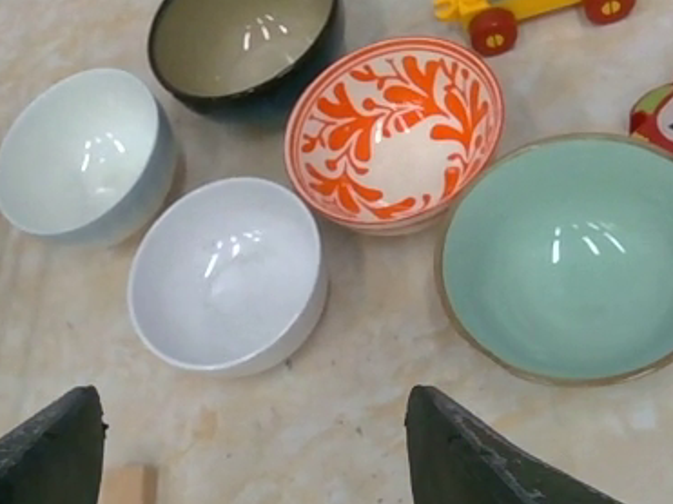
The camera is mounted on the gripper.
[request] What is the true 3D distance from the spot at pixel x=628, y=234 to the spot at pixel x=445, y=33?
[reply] 19.3 cm.
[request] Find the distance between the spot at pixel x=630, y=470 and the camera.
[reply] 35.5 cm.
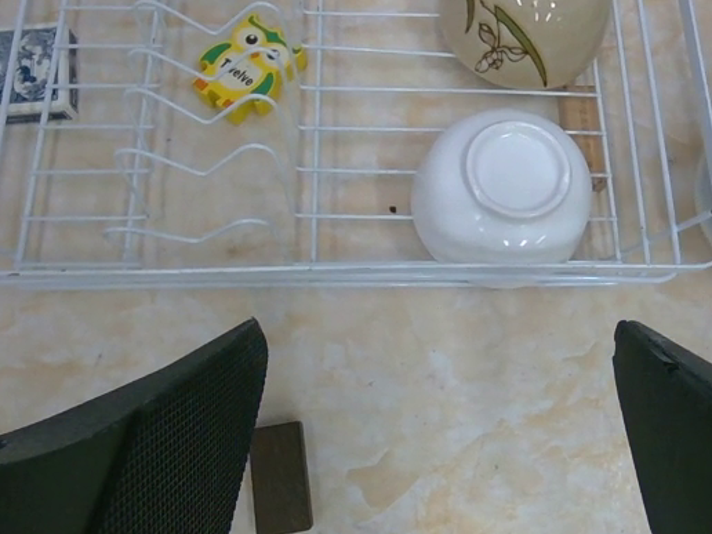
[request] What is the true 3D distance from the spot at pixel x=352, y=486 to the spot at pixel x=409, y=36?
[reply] 31.0 cm.
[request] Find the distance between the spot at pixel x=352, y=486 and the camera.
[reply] 35.5 cm.
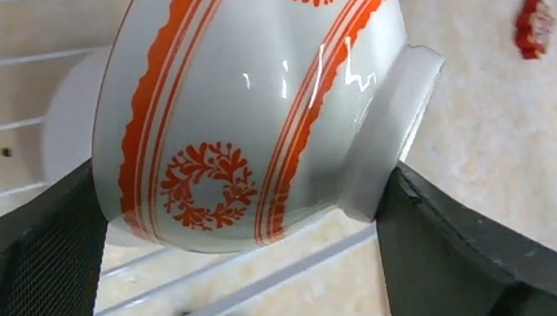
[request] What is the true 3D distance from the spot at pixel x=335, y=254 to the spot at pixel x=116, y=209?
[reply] 34.9 cm.
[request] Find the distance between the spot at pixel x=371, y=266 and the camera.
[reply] 49.3 cm.
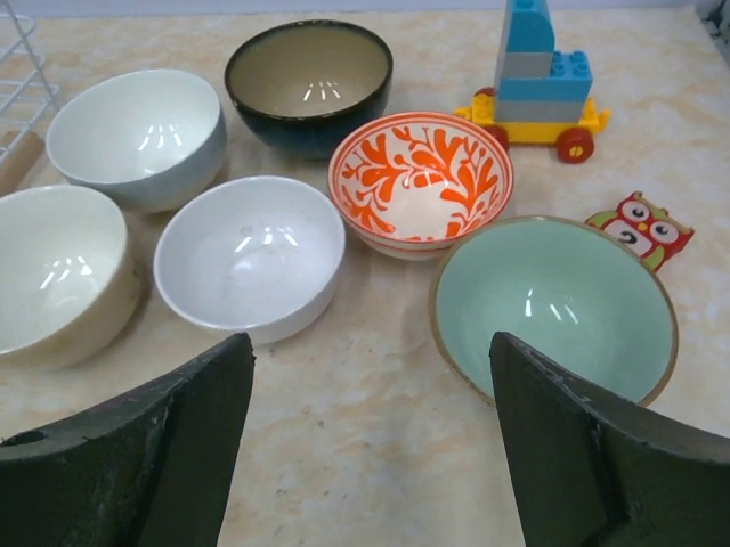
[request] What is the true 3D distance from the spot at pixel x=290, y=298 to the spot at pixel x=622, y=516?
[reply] 26.9 cm.
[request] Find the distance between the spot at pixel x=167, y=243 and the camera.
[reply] 29.8 cm.
